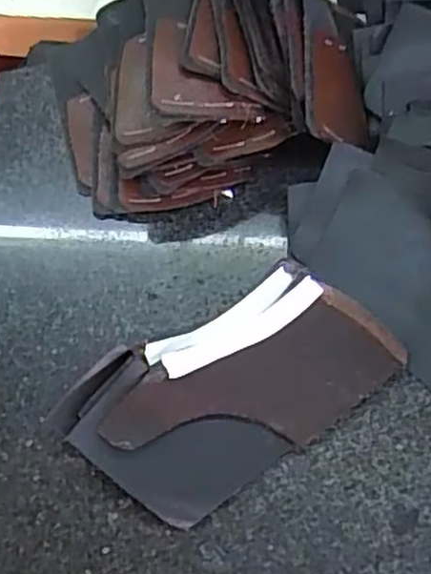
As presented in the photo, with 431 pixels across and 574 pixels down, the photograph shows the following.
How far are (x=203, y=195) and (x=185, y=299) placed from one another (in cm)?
7.2

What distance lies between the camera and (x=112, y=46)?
0.46m

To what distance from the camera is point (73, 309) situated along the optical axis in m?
0.37

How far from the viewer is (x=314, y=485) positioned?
32.6 cm

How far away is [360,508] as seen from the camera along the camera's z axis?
322 millimetres

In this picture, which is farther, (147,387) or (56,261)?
(56,261)

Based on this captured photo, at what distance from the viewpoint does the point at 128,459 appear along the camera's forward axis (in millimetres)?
316

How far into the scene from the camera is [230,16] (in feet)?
1.43

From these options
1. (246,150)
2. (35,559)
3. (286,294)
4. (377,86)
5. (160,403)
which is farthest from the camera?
(377,86)

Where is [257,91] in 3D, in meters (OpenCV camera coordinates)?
(0.024, -0.112, 0.403)

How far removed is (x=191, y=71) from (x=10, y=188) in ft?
0.42

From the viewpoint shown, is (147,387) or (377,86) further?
(377,86)

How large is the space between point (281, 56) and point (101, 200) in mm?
137

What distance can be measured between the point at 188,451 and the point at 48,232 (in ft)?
0.52

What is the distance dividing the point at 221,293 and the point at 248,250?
32 millimetres

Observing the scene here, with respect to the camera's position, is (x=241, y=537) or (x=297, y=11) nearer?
(x=241, y=537)

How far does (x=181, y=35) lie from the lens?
0.42 meters

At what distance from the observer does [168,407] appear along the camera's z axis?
33.2 centimetres

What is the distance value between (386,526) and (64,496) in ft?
0.48

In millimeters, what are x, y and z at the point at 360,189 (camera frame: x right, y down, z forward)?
(79, -53, 383)

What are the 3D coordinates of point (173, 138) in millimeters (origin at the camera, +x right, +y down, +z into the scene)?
(-24, -85, 401)

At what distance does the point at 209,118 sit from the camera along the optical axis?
39.5 centimetres

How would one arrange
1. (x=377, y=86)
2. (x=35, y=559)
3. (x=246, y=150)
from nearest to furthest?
(x=35, y=559) → (x=246, y=150) → (x=377, y=86)
